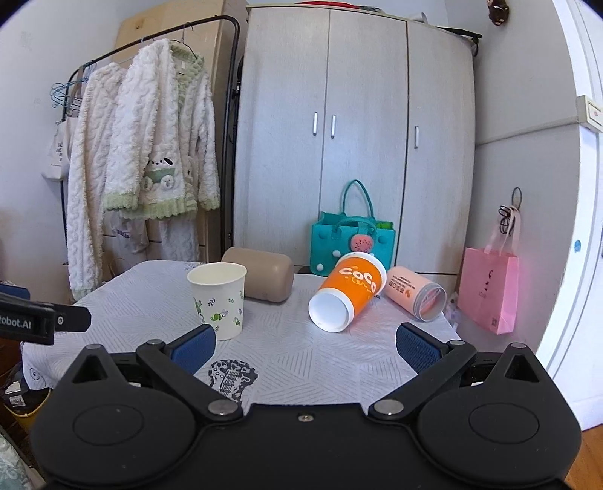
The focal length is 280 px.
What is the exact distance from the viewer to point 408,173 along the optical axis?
1065 millimetres

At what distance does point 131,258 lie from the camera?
1.249 metres

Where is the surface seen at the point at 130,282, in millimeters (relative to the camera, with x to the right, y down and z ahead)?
(-314, 40, 436)

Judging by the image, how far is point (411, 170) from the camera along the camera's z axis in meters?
1.062

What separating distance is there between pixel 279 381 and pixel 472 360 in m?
0.222

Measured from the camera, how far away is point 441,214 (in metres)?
1.118

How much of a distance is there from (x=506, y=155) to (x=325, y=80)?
0.779m

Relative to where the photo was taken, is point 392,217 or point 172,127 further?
point 392,217

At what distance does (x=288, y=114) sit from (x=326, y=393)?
1030mm

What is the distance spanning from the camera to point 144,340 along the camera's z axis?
292 millimetres

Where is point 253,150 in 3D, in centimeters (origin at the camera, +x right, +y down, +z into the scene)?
(-19.9, -43.4, 103.7)

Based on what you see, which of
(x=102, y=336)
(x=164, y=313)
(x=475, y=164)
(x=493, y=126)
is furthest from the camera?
(x=475, y=164)

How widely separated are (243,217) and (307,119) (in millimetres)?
473

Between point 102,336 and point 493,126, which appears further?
point 493,126

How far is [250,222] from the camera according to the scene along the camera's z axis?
1.118 m

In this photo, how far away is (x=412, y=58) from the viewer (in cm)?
91.2

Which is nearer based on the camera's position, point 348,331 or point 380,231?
point 348,331

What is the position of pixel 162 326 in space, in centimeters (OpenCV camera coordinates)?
(-18.5, 8.6, 32.7)

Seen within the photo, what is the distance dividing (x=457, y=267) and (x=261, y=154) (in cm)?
102.3

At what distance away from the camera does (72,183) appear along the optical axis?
671mm

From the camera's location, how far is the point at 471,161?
3.437 ft

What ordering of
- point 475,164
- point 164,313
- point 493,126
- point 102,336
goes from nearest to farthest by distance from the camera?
point 102,336, point 164,313, point 493,126, point 475,164

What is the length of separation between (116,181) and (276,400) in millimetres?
729
